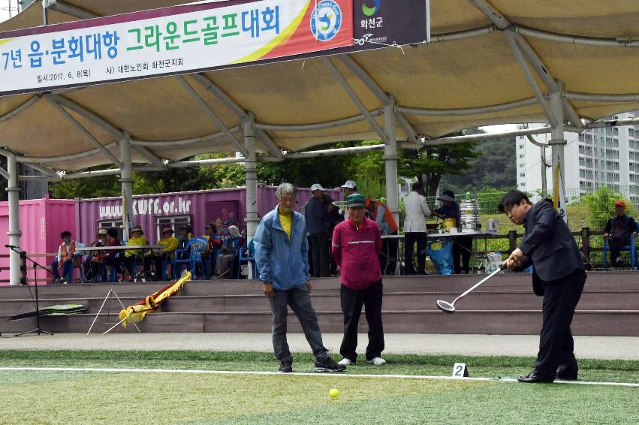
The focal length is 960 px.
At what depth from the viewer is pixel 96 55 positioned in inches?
539

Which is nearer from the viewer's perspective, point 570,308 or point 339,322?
point 570,308

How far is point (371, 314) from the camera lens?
10.2 m

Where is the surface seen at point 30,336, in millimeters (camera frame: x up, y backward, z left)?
(-2045, -15805, 4757)

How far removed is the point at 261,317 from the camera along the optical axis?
1468 cm

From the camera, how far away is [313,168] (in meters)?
45.7

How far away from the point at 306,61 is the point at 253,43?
4103 mm

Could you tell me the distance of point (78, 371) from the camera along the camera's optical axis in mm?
10062

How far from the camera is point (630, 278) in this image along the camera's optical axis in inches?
524

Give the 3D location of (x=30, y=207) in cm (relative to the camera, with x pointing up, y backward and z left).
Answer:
(14, -2661, 801)

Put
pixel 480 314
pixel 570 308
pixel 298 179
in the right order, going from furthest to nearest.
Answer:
pixel 298 179 → pixel 480 314 → pixel 570 308

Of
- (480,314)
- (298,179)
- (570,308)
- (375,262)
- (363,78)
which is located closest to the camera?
(570,308)

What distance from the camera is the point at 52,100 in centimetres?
1909

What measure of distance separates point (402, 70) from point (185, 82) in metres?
3.91

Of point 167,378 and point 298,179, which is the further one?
point 298,179

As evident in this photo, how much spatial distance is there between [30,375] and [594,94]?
11.3 m

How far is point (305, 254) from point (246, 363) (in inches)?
62.7

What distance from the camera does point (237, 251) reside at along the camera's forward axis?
19.0 m

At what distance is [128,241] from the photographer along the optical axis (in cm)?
2003

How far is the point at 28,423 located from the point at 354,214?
4574mm

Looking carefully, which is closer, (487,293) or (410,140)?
(487,293)

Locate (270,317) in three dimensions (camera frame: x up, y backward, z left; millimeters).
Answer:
(-1581, -14492, 736)

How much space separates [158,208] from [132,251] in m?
6.23
